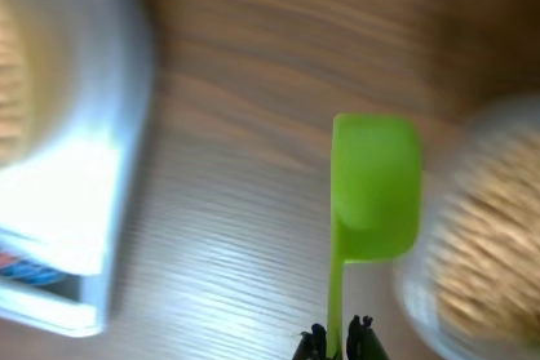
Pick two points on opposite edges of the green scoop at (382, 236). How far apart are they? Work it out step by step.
Real size ≈ 2.2 cm
Edge pixels: (333, 235), (417, 237)
Size in the image = sqrt((417 - 333)^2 + (237 - 235)^2) = 84 px
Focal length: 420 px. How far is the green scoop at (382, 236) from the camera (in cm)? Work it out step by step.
Distance = focal length * real size / size in the image = 420 * 2.2 / 84 = 11.0 cm
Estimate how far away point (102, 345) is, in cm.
26.8
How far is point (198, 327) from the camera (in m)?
0.262
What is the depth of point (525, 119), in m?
0.162
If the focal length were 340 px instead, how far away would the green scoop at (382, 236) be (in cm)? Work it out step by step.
Distance = focal length * real size / size in the image = 340 * 2.2 / 84 = 8.9 cm
